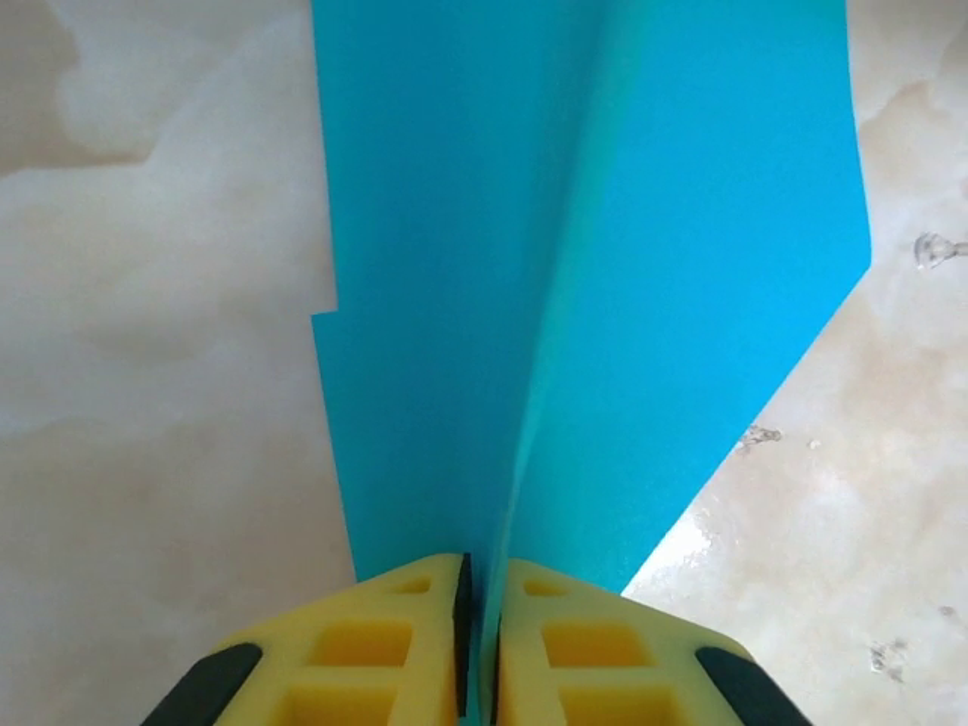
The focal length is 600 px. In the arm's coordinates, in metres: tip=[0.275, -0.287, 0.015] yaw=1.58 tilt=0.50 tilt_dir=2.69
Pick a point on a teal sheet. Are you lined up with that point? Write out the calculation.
Teal sheet: pixel (607, 273)
Spot straight below the gripper: (478, 584)
Error right in the picture ≈ 0.021 m
Error up in the picture ≈ 0.050 m
Picture right, in the arm's axes = (cos(yaw), sin(yaw)) = (cos(1.58), sin(1.58)) = (-0.009, 1.000)
Picture up, in the arm's axes = (-sin(yaw), cos(yaw)) = (-1.000, -0.009)
Move = error right * picture right + error up * picture up = 0.021 * (-0.009, 1.000) + 0.050 * (-1.000, -0.009) = (-0.050, 0.021) m
Goal = tip + move = (0.275, -0.287) + (-0.050, 0.021) = (0.225, -0.266) m
Distance to move = sqrt((-0.050)^2 + 0.021^2) = 0.054 m
Lined up (within 0.02 m)? 0.054 >= 0.02, so no
